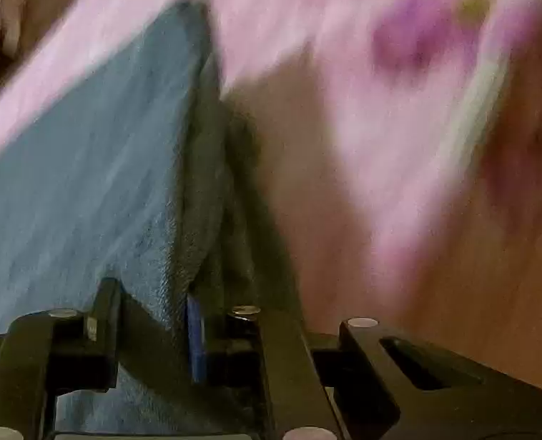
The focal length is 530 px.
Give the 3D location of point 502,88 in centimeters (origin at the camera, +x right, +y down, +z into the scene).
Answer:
(9.3, -4.8, 19.2)

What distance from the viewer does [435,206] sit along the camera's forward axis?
0.628 ft

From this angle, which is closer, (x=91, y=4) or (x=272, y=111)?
(x=272, y=111)

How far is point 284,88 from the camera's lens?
0.284m

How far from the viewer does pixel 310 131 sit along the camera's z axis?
0.826 ft

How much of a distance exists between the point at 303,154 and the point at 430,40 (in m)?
0.080

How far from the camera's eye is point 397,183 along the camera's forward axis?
0.669 ft

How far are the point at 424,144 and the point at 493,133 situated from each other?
0.094 ft

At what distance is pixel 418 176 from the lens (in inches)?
7.83

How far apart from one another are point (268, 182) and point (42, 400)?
0.194m

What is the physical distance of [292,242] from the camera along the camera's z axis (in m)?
0.223

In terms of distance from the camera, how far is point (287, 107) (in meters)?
0.273

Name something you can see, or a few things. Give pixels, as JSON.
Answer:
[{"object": "blue denim garment", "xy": [83, 151]}]

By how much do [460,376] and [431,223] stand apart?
0.397ft

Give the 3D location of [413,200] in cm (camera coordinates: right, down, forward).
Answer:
(5.4, -0.6, 19.6)

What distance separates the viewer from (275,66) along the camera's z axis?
302 millimetres

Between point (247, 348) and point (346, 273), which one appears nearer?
point (247, 348)

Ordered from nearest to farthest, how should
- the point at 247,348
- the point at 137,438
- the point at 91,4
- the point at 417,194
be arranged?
the point at 137,438 → the point at 247,348 → the point at 417,194 → the point at 91,4
